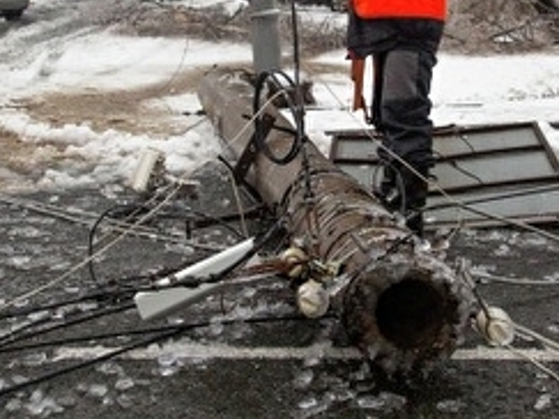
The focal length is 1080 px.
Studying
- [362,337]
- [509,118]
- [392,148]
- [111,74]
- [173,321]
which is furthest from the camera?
[111,74]

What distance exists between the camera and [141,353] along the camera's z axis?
4.23m

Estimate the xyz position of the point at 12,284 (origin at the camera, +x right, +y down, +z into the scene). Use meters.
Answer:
(-1.22, 0.34, 5.19)

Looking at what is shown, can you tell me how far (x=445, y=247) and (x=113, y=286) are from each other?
147cm

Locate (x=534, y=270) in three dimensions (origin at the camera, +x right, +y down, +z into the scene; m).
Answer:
(1.22, 0.29, 5.08)

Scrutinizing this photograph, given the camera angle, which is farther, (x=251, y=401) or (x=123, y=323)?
(x=123, y=323)

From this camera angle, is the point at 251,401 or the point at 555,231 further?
the point at 555,231

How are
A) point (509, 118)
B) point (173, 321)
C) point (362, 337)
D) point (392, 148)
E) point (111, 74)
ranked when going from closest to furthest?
point (362, 337) < point (173, 321) < point (392, 148) < point (509, 118) < point (111, 74)

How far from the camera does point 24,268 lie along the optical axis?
5.45 metres

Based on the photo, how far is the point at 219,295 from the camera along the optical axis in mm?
4805

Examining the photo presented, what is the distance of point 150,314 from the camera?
361cm

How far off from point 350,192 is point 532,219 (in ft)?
5.55

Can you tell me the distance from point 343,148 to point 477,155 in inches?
33.9

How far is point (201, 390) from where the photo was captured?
3876mm

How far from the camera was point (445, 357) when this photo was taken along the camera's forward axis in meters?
3.65

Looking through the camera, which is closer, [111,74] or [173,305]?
[173,305]

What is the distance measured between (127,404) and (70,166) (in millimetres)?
4361

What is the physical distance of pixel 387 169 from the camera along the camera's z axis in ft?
17.9

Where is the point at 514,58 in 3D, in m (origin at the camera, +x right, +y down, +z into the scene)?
(3.64, -2.34, 16.37)

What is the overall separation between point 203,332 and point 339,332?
56cm

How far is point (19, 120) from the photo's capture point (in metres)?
9.75

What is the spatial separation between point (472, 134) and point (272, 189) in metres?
1.95

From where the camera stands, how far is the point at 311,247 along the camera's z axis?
4.14 meters
